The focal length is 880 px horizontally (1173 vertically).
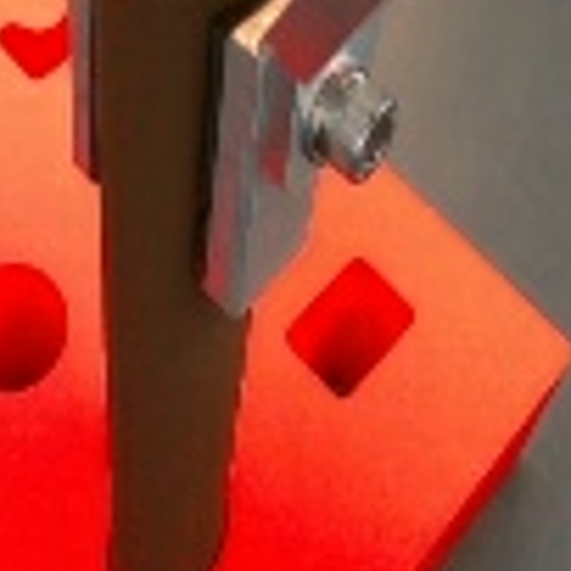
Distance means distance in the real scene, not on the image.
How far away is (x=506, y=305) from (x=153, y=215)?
0.547 ft

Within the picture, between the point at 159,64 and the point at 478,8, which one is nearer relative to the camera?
the point at 159,64

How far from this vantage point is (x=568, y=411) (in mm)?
328

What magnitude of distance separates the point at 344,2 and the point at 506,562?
21.9 cm

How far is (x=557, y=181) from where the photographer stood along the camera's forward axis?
1.245ft

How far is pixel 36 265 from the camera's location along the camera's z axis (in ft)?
0.864

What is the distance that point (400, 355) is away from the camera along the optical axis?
26.8 centimetres

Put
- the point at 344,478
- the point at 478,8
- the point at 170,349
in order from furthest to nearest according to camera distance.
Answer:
the point at 478,8, the point at 344,478, the point at 170,349

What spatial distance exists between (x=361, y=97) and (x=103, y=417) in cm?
15.3

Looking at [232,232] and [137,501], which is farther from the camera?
[137,501]

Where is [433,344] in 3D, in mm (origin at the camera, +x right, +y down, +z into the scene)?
(43, 13, 271)

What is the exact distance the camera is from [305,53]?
0.113 metres

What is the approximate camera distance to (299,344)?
280 millimetres

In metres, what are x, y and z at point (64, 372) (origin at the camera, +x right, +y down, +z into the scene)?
(-0.064, 0.019, 0.248)

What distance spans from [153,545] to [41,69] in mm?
177

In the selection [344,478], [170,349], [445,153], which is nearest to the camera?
[170,349]

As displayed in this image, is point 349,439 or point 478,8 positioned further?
point 478,8

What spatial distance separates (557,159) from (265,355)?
17.8 cm

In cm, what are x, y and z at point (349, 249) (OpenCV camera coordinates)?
(1.9, -0.8, 28.4)

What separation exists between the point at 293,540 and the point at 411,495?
0.035 meters

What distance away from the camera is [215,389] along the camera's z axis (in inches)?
6.49

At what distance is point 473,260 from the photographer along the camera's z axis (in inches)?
11.39

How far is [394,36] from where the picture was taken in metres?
0.409
